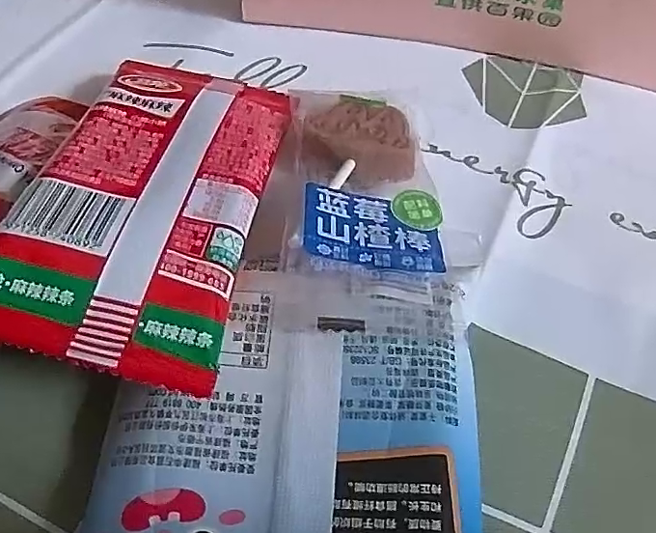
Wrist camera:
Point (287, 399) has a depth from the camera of 15.2 cm.
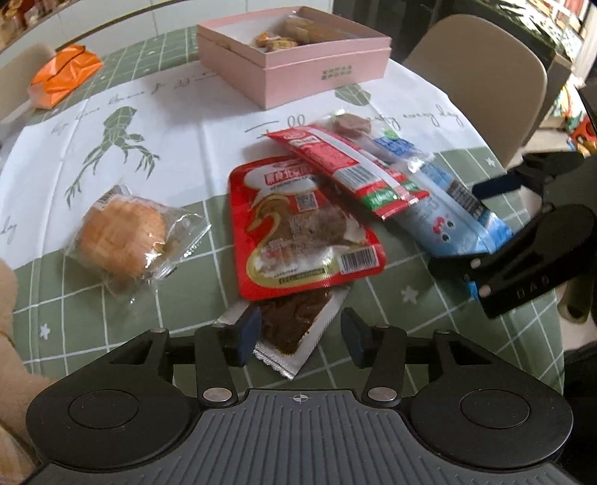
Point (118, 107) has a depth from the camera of 28.5 cm.
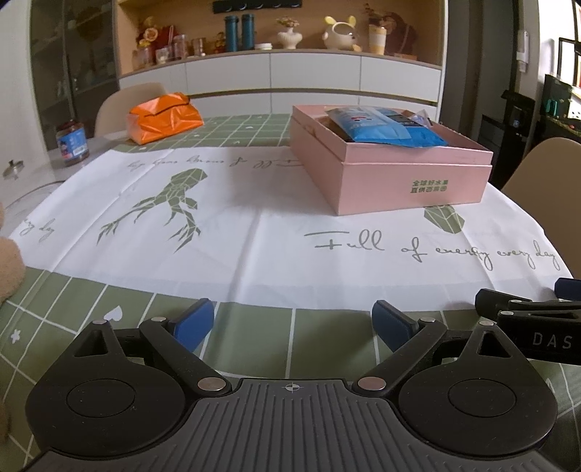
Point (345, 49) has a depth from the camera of 107.2 cm.
